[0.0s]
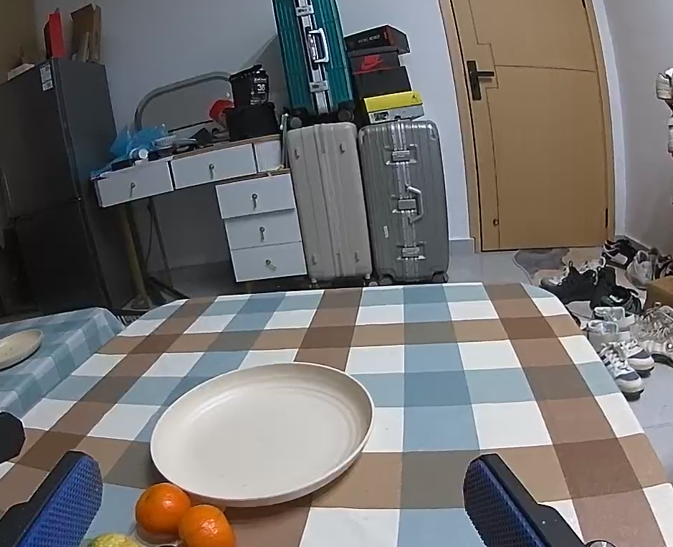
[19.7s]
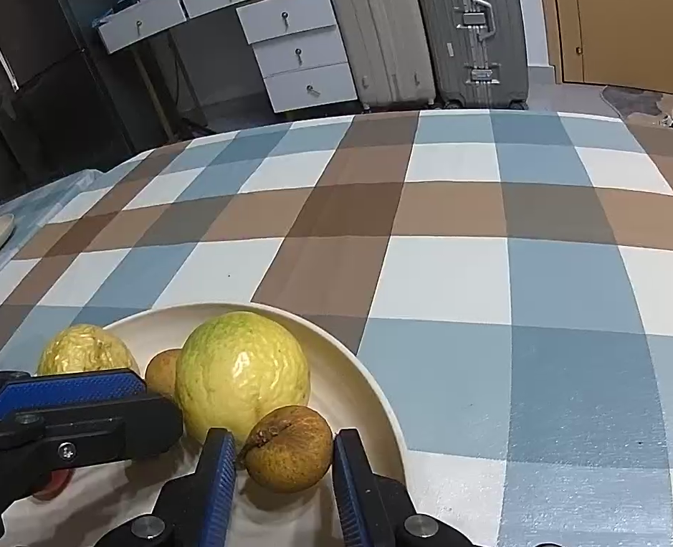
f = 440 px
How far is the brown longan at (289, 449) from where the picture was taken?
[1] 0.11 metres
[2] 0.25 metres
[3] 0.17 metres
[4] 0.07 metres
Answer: [1]
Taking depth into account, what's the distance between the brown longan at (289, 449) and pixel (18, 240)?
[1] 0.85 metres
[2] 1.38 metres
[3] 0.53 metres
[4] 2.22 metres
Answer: [1]
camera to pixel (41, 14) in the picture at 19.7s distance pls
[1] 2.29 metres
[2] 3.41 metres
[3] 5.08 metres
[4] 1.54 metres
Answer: [4]
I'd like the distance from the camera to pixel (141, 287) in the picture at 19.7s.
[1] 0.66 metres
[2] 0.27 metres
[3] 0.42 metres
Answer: [2]
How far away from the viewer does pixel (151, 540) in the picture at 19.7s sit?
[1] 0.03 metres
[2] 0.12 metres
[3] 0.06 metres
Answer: [3]
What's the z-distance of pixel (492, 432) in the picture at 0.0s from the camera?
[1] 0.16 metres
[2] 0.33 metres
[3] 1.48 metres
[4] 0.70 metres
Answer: [2]
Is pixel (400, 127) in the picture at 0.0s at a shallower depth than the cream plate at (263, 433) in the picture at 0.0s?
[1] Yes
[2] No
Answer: [2]
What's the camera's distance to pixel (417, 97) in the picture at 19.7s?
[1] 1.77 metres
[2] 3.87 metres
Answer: [1]
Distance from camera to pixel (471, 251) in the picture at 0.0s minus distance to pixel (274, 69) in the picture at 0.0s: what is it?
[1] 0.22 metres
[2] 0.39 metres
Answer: [2]
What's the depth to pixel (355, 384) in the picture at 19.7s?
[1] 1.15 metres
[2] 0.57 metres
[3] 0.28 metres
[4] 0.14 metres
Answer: [4]
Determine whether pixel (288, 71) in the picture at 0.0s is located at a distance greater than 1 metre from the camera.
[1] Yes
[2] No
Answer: [1]
